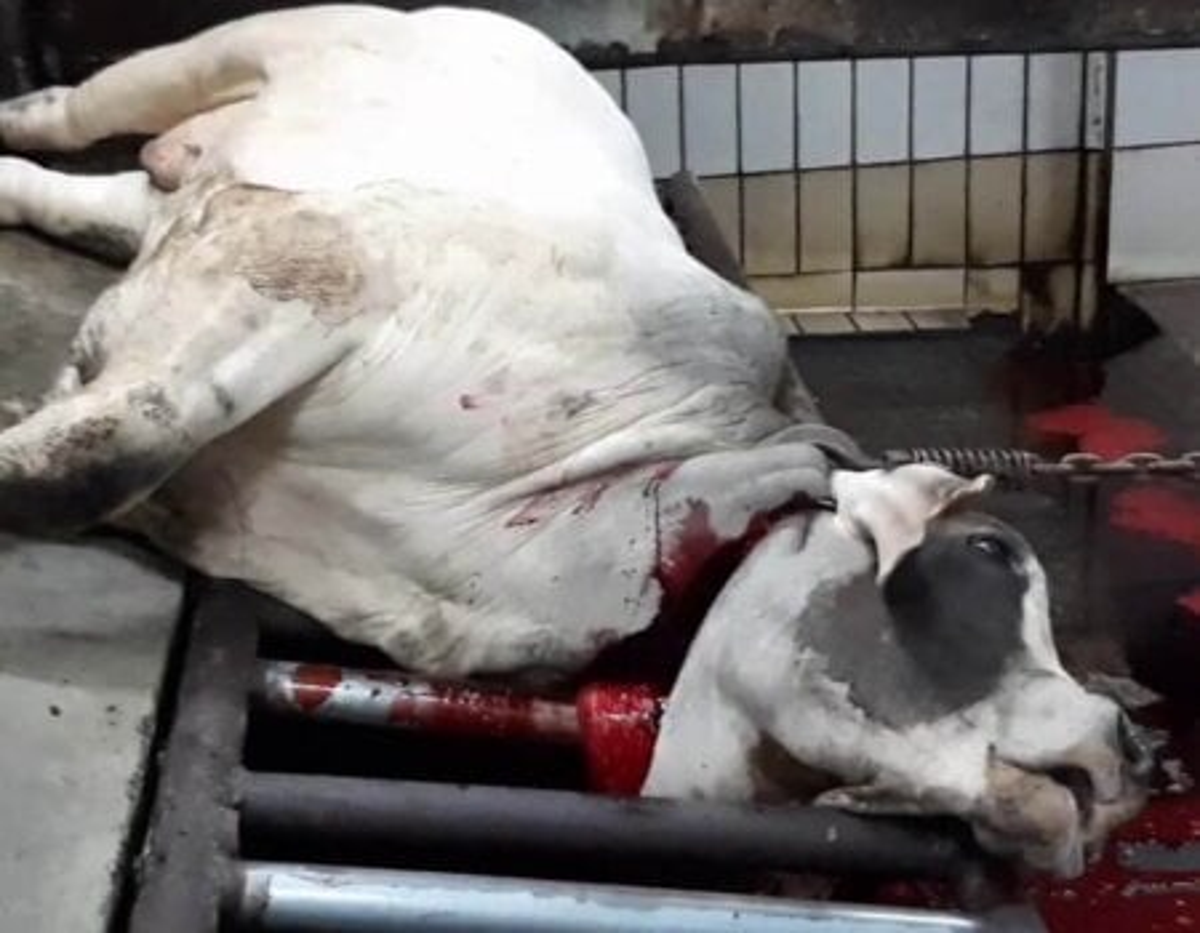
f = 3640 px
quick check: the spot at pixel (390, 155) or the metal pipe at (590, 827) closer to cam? metal pipe at (590, 827)
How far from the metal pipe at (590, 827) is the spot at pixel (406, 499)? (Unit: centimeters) 60.2
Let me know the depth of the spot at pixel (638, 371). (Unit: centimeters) 459.3
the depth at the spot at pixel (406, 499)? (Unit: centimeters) 450.4
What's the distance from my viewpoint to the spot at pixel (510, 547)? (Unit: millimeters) 4466
